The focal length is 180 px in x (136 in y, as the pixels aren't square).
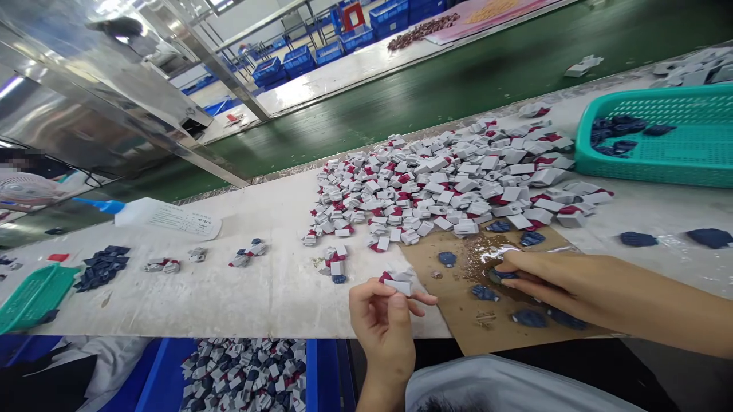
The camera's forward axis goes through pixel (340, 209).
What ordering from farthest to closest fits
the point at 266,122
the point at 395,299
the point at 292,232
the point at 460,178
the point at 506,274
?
the point at 266,122 > the point at 292,232 > the point at 460,178 > the point at 506,274 > the point at 395,299

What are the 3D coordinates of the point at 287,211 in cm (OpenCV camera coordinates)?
(-11.5, 0.7, 39.2)

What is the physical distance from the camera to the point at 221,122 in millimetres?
927

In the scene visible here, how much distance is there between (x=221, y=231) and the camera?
42.5 cm

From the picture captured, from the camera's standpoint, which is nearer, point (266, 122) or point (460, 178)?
point (460, 178)

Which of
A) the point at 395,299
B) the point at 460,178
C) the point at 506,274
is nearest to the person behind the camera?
the point at 395,299

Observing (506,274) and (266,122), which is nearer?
(506,274)

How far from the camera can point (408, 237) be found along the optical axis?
250 millimetres

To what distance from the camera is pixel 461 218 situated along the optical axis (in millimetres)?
233

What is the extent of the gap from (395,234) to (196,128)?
1314 millimetres

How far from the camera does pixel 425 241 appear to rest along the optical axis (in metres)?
0.256

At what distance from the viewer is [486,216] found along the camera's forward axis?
0.237 metres

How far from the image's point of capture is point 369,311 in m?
0.166

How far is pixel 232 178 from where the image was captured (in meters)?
0.444

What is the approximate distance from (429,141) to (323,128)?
4899 millimetres

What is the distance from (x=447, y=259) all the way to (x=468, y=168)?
0.173 metres

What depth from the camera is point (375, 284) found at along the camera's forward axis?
16.3 centimetres

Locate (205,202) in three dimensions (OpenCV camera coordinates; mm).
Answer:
(-395, -25, 526)

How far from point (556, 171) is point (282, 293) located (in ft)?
1.458

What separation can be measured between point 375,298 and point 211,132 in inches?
44.87

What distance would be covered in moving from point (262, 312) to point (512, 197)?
16.37 inches

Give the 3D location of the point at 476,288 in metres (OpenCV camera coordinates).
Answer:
(0.152, 0.120, 0.203)

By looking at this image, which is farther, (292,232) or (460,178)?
(292,232)
